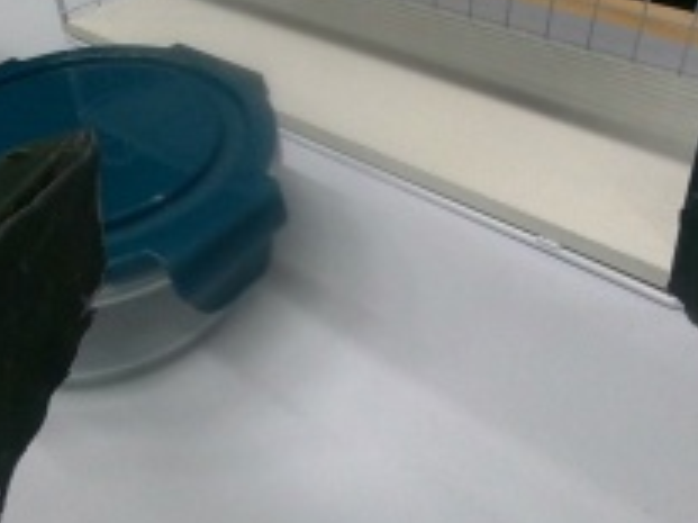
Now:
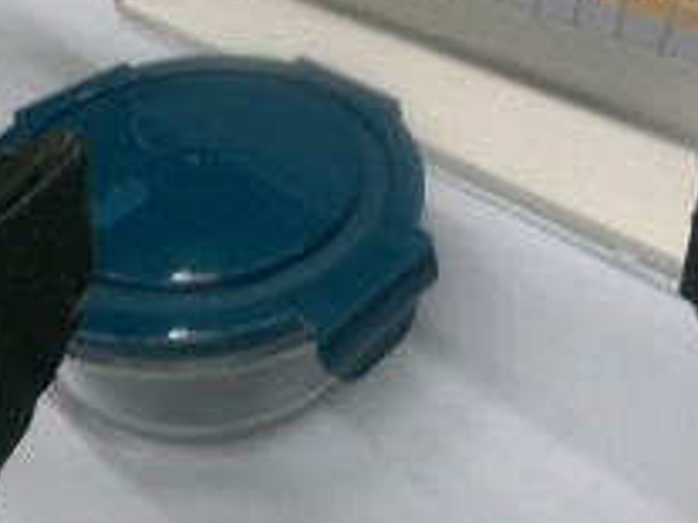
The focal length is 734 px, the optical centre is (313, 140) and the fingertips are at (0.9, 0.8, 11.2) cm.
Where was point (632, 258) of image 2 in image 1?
[554, 243]
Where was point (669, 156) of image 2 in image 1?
[595, 147]
